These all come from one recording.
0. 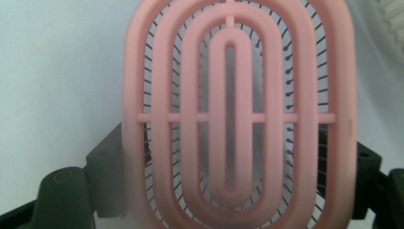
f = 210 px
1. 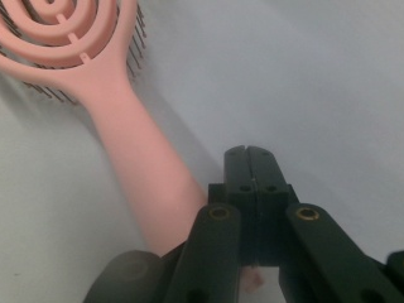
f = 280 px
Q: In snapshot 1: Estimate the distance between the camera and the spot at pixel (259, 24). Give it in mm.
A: 159
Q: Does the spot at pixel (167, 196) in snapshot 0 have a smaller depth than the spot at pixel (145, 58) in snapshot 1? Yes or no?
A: yes
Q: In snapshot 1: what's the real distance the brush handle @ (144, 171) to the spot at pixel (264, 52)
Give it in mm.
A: 103
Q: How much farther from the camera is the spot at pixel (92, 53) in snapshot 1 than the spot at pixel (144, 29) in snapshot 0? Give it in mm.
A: 47
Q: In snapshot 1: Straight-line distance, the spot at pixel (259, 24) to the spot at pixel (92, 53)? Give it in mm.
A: 96
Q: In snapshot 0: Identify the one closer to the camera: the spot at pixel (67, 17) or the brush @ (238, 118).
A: brush @ (238, 118)
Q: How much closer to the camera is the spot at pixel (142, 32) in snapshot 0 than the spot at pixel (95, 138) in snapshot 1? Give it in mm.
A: 66
